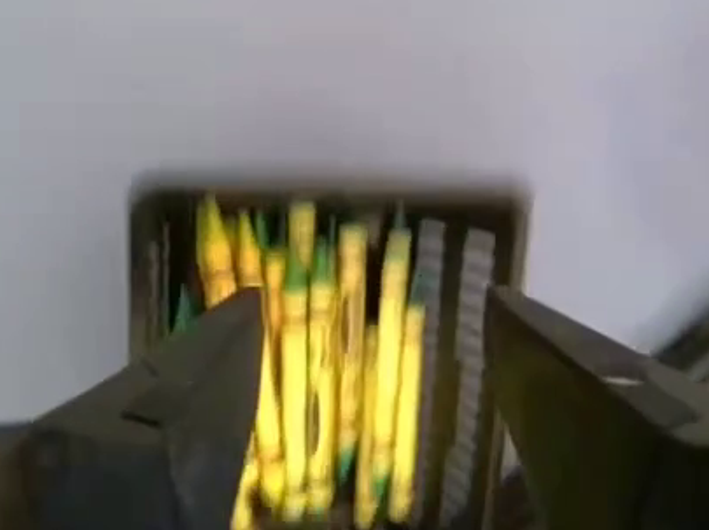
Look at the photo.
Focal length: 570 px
distance from fingertips to the yellow crayon near [407, 422] (centimeters) ... 10.7
